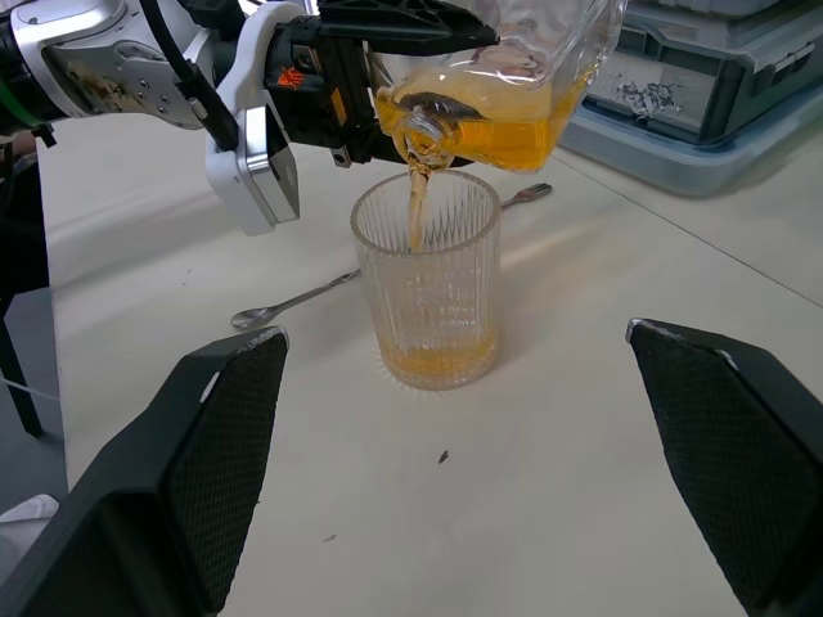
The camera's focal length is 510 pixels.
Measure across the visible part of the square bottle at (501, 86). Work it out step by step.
Actual span ~ 8.8 cm
Edge pixels: (385, 86), (588, 86)
Apparent span = 588 - 385 = 203 px
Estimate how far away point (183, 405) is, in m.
0.067
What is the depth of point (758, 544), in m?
0.068
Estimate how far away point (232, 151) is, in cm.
21.1
